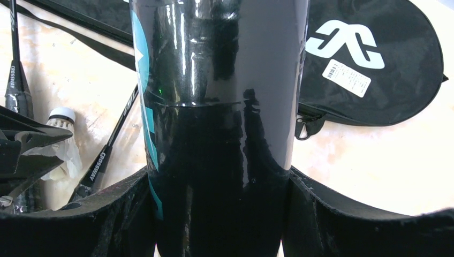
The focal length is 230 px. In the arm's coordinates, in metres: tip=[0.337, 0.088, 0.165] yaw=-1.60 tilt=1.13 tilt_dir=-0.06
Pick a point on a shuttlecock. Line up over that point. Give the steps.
Shuttlecock: pixel (63, 149)
Spot straight below the gripper: (221, 161)
Gap right in the picture ≈ -0.168 m
Gap up in the picture ≈ 0.025 m
Picture right, in the arm's axes = (cos(yaw), sin(yaw)) = (cos(-1.60), sin(-1.60)) = (-0.029, -1.000)
Picture up, in the arm's axes = (-sin(yaw), cos(yaw)) = (1.000, -0.029)
Move = gap right × picture right + gap up × picture up = -0.168 × (-0.029, -1.000) + 0.025 × (1.000, -0.029) = (0.030, 0.167) m
Goal = tip + move = (0.337, 0.088) + (0.030, 0.167) = (0.367, 0.255) m
Length of the move = √(0.030² + 0.167²) = 0.170 m
Lined up before the move (within 0.02 m)? 0.170 ≥ 0.02, so no
